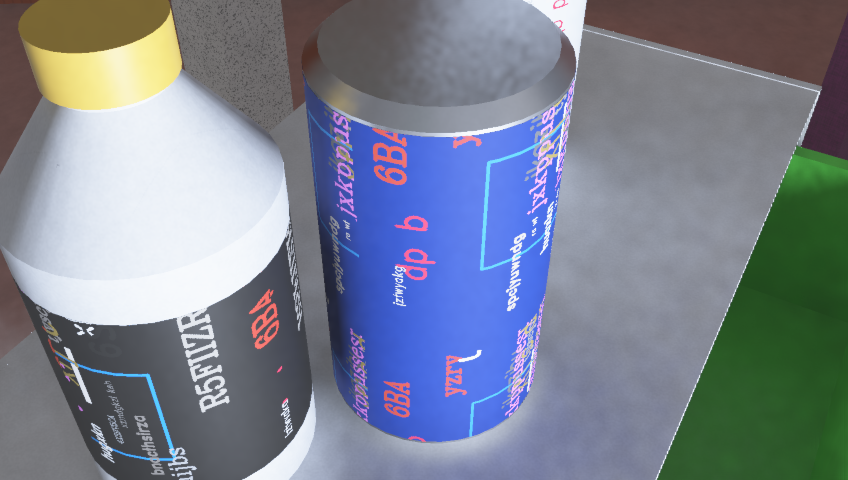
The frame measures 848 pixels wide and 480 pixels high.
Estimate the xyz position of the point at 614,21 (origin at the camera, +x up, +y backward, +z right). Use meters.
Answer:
(0.695, -2.811, 0.606)

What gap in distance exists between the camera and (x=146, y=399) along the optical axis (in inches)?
8.34

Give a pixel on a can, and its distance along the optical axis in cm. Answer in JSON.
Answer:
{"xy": [436, 203], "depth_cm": 20.2}

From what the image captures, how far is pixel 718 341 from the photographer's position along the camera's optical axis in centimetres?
46.0

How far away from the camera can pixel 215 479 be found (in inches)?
9.40

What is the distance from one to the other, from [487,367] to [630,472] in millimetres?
58

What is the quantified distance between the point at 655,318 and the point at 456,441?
0.294ft

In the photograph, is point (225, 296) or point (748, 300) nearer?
point (225, 296)

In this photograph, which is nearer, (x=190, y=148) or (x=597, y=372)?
(x=190, y=148)

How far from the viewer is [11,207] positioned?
0.628ft

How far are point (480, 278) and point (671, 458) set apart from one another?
230mm

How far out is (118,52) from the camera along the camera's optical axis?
172 millimetres

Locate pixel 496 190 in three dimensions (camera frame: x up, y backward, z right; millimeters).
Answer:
(11, -203, 17)

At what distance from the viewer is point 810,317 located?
472mm

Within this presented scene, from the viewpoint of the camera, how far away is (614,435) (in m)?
0.27

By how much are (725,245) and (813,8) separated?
289.2 cm

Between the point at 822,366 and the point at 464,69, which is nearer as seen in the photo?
the point at 464,69

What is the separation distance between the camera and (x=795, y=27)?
2.79 m
